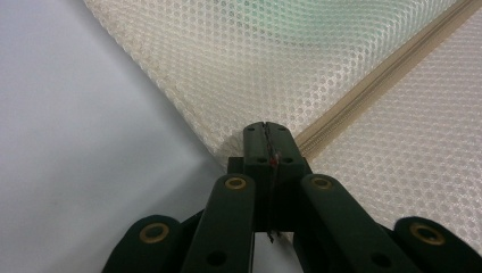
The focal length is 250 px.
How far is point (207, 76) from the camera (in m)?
0.111
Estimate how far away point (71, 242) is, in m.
0.093
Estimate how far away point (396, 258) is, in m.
0.046
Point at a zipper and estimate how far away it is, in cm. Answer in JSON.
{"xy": [375, 80], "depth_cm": 13.0}
